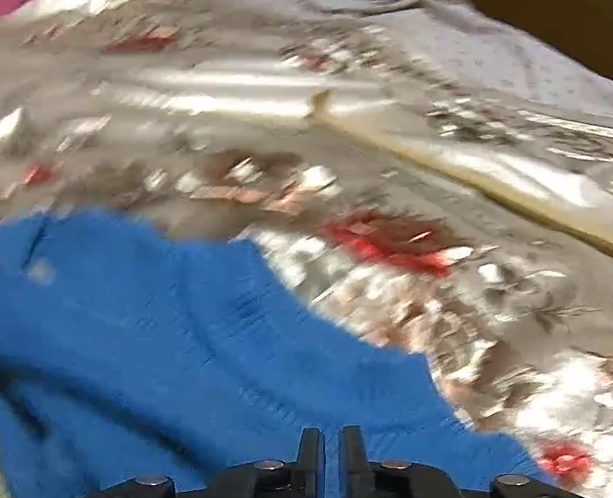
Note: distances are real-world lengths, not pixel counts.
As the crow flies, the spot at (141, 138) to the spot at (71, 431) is 12 inches.
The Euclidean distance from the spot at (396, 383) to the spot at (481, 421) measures 2 inches.
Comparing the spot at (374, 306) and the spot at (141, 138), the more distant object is the spot at (141, 138).
